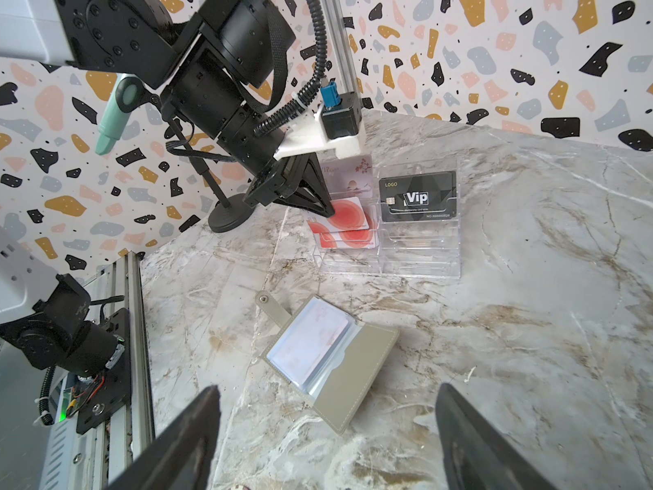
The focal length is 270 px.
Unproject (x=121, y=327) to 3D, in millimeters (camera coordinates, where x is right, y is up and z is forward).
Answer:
(-357, -134, 479)

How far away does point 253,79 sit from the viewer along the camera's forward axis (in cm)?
25.4

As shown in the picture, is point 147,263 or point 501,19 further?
point 147,263

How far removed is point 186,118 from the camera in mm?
273

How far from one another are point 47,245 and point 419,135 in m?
0.841

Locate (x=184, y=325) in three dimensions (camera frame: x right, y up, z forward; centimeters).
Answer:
(-23.0, -12.1, 44.6)

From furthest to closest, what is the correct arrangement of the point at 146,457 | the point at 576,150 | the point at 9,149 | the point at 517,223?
the point at 9,149 > the point at 576,150 > the point at 517,223 > the point at 146,457

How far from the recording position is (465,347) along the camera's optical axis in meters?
0.283

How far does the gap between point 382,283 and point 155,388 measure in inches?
13.43

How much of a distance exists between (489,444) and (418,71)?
2.315 ft

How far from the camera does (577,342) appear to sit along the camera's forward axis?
253 millimetres

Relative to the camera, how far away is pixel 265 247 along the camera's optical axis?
1.678 feet

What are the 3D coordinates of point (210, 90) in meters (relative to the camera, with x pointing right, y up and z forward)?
(-0.106, 0.132, 0.250)

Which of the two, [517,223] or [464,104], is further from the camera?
[464,104]

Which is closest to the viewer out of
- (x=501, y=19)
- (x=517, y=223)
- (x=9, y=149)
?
(x=517, y=223)

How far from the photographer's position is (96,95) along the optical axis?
549mm

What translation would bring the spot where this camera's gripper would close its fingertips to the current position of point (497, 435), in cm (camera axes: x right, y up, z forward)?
(4.3, 0.4, -2.5)

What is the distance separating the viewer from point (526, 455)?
0.216 metres

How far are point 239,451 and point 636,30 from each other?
0.661 meters

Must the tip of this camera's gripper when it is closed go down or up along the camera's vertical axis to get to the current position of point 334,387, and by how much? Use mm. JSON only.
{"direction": "down", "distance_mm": 86}

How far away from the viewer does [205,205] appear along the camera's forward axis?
2.421 feet

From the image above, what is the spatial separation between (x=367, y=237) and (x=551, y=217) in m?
0.236

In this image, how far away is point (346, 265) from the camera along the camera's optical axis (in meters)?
0.414

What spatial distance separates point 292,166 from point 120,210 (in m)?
0.570

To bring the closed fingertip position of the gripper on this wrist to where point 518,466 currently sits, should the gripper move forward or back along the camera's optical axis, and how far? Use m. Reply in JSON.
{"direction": "back", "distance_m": 0.034}

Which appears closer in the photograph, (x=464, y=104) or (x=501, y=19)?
(x=501, y=19)

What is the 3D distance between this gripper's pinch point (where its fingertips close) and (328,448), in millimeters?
214
